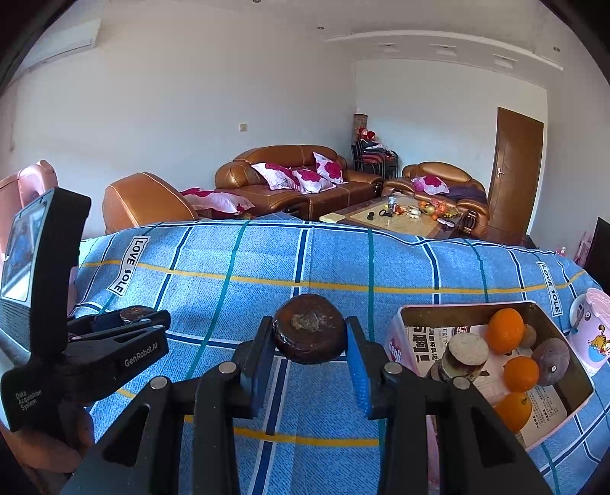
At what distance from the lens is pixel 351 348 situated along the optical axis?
100mm

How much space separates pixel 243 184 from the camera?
2109 millimetres

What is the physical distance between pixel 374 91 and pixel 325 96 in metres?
1.162

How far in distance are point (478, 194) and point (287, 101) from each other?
9.443 feet

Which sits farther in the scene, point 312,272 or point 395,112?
point 395,112

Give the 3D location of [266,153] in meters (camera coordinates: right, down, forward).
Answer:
(-0.456, -1.211, 2.389)

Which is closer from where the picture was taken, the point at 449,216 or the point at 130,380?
the point at 130,380

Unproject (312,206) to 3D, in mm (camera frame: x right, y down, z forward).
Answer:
(41, -504, 2082)

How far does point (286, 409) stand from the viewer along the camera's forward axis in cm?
14.7

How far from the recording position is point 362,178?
3114 millimetres

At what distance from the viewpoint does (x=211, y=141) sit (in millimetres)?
2046

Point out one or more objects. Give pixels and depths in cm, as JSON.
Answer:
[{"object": "pink box", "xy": [397, 345], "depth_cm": 16.3}]

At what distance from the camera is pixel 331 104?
314.9 centimetres

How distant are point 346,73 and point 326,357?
181.20 inches

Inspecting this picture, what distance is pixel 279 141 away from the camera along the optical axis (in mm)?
2706

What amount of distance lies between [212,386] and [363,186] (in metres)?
3.049

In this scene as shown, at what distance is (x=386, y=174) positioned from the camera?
3.445 m

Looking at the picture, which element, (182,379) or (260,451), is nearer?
(260,451)
